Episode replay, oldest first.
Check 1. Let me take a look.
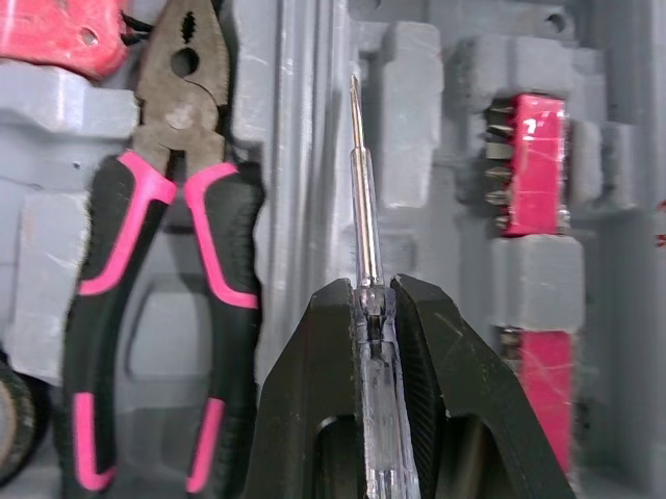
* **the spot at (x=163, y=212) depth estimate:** 12.0 cm.
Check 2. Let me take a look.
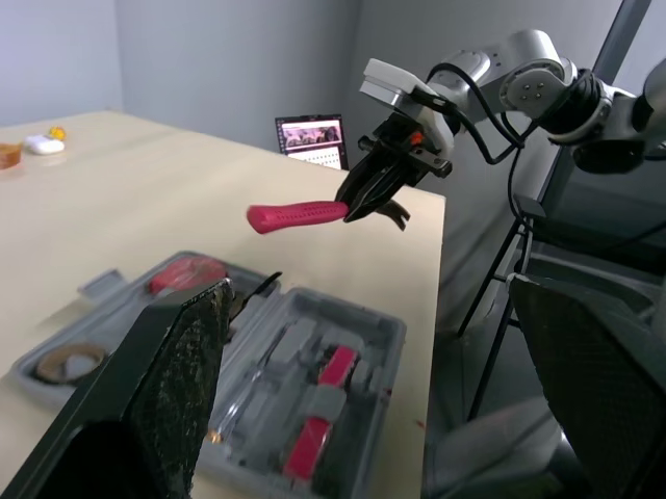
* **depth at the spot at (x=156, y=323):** 7.0 cm.
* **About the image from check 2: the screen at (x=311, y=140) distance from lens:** 115.5 cm.
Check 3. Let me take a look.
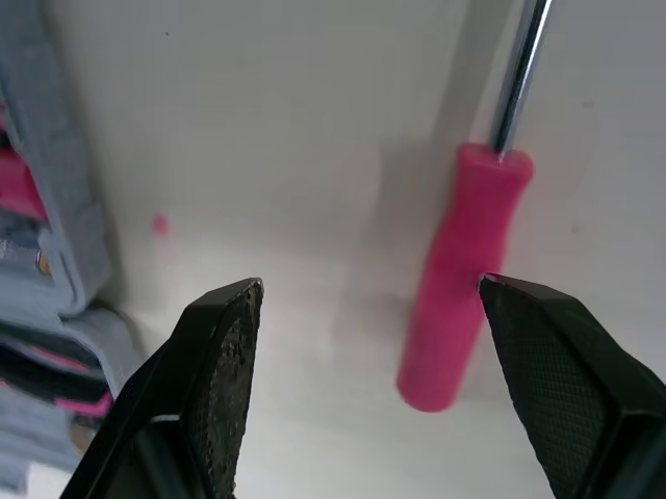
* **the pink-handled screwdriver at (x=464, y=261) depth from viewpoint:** 10.8 cm.
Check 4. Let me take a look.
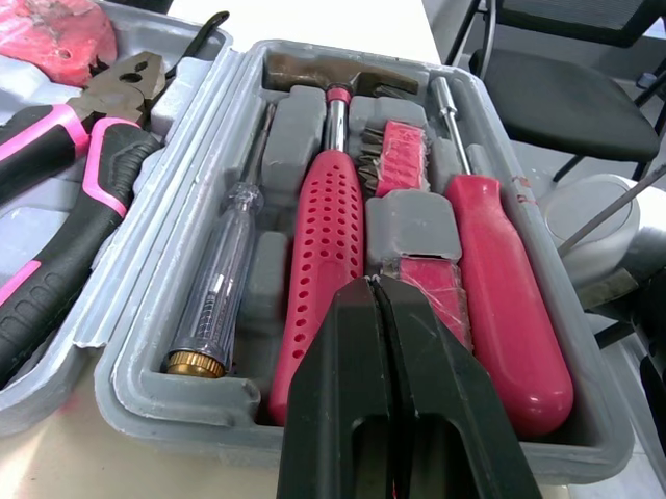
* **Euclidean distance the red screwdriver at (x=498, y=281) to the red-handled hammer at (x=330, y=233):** 5.0 cm.
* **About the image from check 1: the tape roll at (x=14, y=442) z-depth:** 11.2 cm.
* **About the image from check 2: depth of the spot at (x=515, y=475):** 39.7 cm.
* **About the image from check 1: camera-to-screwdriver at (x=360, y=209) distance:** 10.6 cm.
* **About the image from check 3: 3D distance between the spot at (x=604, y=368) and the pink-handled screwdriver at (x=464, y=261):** 4.8 cm.
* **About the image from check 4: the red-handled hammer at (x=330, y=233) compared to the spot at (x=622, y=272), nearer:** The red-handled hammer at (x=330, y=233).
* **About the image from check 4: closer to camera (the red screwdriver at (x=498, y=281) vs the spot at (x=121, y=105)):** The red screwdriver at (x=498, y=281).
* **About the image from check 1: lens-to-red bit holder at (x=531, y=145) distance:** 13.0 cm.
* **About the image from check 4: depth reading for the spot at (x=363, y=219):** 13.3 cm.
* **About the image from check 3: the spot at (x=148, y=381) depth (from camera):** 6.2 cm.
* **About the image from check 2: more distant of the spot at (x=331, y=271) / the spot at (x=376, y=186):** The spot at (x=331, y=271).
